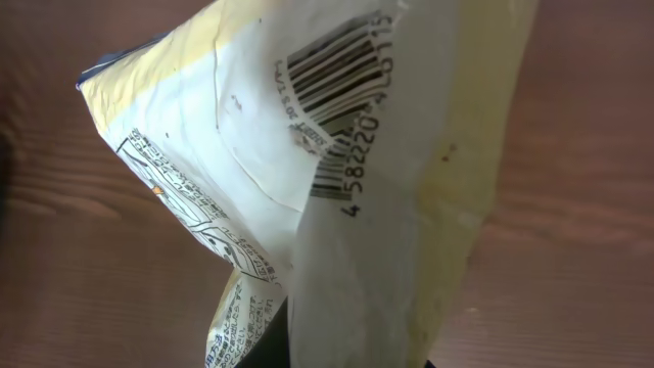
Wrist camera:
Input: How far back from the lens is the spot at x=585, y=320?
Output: roughly 23 cm
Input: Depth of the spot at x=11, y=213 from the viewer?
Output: roughly 29 cm
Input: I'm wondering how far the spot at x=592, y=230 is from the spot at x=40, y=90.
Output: roughly 48 cm
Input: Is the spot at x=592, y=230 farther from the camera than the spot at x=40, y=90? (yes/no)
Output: no
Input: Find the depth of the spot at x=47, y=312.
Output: roughly 27 cm
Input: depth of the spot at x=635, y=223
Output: roughly 24 cm
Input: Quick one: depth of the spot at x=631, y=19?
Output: roughly 26 cm
